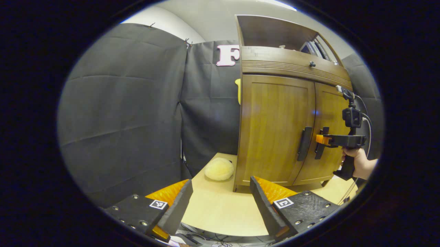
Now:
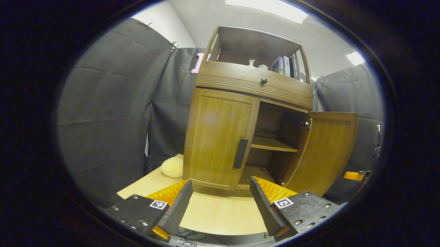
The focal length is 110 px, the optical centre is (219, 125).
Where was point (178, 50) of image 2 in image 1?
[194, 46]
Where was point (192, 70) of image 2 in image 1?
[218, 63]
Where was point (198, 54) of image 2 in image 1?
[219, 46]
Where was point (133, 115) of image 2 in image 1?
[164, 115]
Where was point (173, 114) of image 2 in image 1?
[207, 109]
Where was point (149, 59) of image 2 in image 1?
[168, 58]
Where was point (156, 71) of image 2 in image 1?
[179, 69]
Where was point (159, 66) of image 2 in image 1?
[181, 64]
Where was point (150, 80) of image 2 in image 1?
[175, 78]
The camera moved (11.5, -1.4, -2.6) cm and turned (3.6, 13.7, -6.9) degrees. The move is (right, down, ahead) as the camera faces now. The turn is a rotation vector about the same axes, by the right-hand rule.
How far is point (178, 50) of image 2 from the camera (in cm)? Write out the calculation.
Match in image 1: (194, 46)
Lens distortion: too large to triangulate
Estimated depth ≈ 98.5 cm
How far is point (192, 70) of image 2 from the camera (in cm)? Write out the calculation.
Match in image 1: (218, 63)
Lens distortion: too large to triangulate
Estimated depth ≈ 100.1 cm
